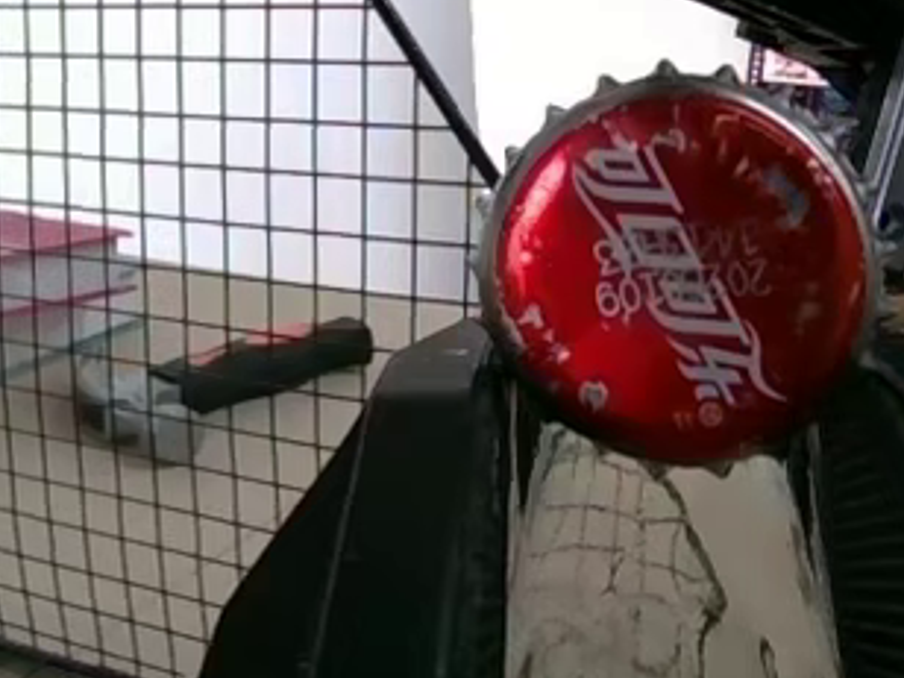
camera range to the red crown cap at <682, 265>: 7.5cm
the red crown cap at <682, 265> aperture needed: 2.6cm
